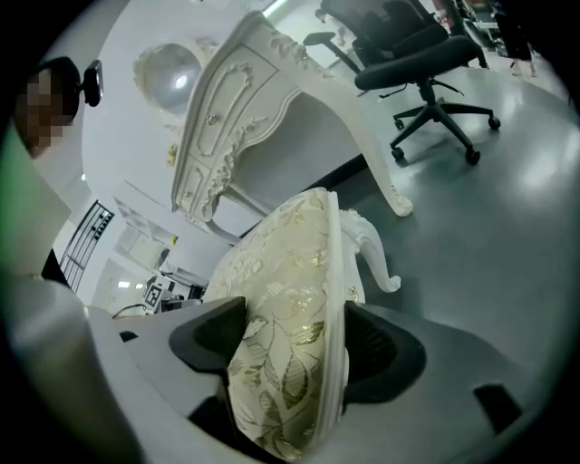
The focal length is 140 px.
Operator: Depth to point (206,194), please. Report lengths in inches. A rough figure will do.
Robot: I'd estimate 24 inches.
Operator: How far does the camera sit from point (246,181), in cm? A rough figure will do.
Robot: Around 105 centimetres.
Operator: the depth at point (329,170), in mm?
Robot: It's roughly 903 millimetres from the lens.
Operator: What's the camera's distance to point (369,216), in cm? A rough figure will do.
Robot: 62 centimetres or so.
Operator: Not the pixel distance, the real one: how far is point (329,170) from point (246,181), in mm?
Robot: 654 millimetres
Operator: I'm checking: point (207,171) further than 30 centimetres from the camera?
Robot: yes
